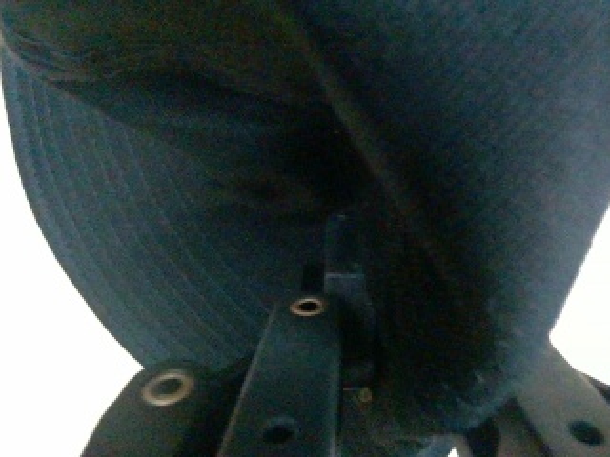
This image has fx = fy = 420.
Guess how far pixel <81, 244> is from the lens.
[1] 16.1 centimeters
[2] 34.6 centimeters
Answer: 1
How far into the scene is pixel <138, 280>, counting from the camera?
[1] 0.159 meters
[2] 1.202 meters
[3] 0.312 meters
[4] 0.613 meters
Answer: 1
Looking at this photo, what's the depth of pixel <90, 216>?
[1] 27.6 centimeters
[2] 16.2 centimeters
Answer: 2
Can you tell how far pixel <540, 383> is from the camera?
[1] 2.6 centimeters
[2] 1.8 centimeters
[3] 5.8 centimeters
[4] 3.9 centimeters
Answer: 3
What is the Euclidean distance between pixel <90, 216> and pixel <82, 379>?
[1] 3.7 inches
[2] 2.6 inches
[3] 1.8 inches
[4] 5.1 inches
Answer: 2
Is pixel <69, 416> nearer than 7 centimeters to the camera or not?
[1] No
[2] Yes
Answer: 1
